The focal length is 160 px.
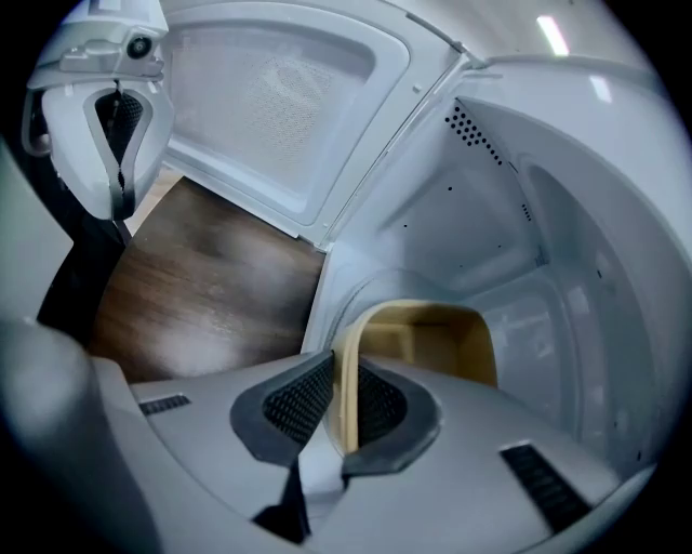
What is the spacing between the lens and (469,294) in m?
0.245

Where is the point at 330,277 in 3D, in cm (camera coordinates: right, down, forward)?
(-1.7, 0.4, 17.3)

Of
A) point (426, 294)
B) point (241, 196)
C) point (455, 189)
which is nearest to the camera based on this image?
point (455, 189)

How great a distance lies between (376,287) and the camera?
0.199 m

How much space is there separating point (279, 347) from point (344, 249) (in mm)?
134

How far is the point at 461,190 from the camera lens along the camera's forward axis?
0.129 meters

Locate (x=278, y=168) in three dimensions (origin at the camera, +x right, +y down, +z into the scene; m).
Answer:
(-0.072, -0.113, 0.151)

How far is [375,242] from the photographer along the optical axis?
19.5 cm

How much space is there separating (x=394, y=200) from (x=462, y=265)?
16.1cm

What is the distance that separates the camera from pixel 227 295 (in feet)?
0.508

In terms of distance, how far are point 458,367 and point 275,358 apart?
7.99 inches

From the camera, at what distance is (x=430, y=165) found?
0.103m

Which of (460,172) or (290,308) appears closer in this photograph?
(460,172)

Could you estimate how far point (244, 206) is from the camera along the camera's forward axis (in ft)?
0.620

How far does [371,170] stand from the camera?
12.2 centimetres

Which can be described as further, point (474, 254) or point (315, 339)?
point (474, 254)

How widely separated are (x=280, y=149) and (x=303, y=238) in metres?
0.117
